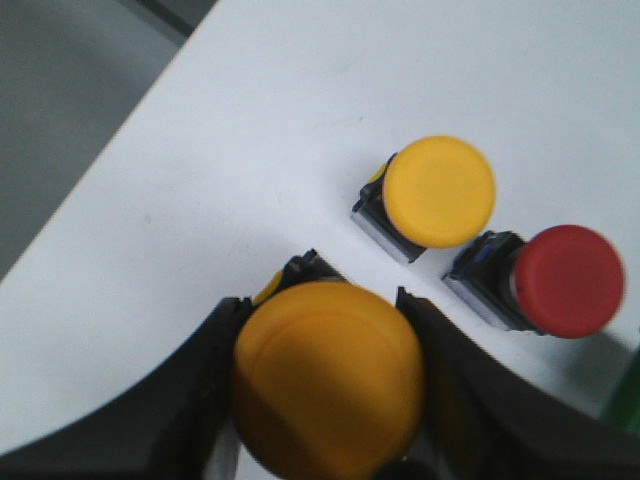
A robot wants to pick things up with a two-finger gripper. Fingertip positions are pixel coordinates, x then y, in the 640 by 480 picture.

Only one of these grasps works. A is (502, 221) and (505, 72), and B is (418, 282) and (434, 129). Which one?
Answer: B

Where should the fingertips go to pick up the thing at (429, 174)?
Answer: [[382, 135], [454, 272]]

